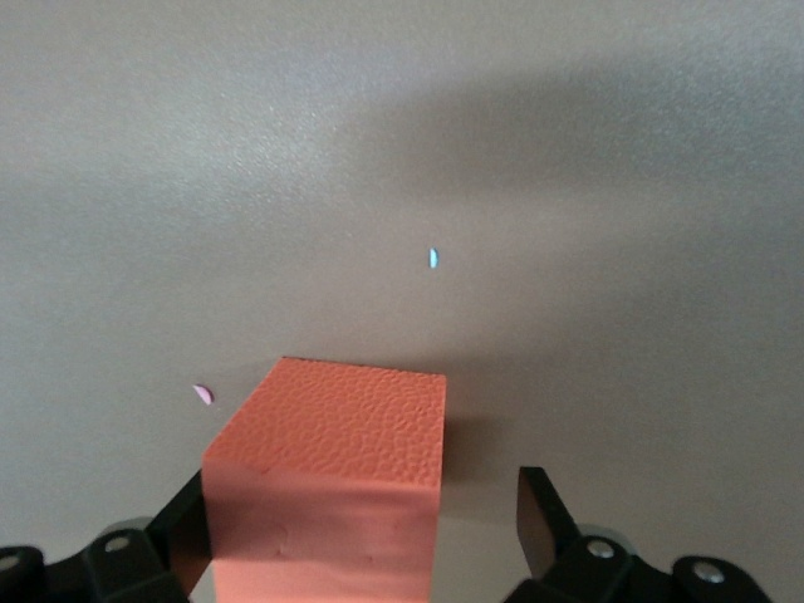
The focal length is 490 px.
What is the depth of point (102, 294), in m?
0.17
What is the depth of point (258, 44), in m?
0.14
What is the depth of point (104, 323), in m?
0.18
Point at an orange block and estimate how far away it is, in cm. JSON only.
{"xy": [322, 471], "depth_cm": 11.9}
